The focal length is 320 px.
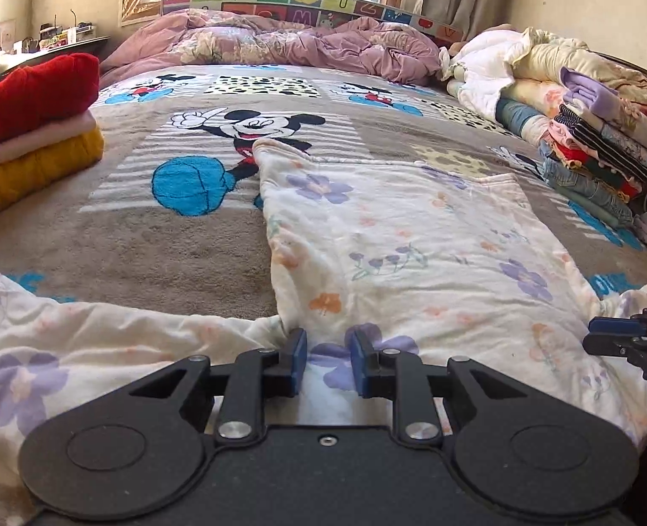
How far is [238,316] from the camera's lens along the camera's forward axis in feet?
0.529

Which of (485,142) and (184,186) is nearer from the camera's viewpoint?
(184,186)

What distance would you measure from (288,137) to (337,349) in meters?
0.317

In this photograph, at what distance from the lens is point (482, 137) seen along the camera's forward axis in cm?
62.3

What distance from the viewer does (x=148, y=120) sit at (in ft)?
1.337

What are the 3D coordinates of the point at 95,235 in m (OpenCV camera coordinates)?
(-0.169, -0.020, 0.188)

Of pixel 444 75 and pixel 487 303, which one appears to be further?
pixel 444 75

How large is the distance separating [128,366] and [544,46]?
1.205m

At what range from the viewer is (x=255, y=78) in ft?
2.556

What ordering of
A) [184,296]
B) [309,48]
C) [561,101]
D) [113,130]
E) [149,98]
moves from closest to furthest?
[184,296] → [113,130] → [149,98] → [561,101] → [309,48]

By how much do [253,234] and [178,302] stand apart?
75 millimetres

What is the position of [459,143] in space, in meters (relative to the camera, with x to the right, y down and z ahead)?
(0.248, -0.219, 0.510)

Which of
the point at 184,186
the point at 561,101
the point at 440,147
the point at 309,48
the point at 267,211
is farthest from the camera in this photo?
the point at 309,48

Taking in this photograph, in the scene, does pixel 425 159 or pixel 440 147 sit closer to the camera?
pixel 425 159

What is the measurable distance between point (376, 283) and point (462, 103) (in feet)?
3.827

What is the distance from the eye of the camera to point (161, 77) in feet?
2.467

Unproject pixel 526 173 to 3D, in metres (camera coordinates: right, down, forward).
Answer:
(0.387, -0.172, 0.495)

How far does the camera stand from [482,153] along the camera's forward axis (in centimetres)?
49.6

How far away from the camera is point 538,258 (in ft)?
0.803

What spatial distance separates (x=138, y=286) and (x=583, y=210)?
2.136ft

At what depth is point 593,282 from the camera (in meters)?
0.248

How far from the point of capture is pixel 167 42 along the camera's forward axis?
100.0 centimetres

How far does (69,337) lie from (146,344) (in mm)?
46
